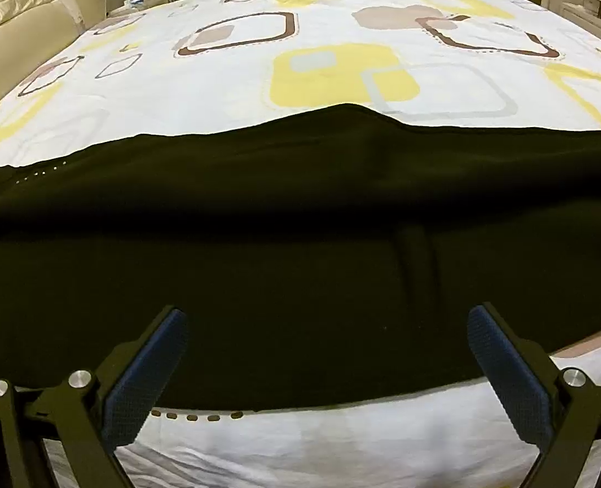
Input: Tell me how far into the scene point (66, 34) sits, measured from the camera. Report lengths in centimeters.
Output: 109.9 cm.
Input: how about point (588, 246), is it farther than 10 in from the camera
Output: No.
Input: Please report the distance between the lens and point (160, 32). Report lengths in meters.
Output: 0.620 m.
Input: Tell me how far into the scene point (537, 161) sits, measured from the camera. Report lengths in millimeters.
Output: 178 mm.
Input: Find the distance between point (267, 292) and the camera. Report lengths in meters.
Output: 0.169 m.
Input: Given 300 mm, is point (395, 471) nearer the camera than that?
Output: Yes.
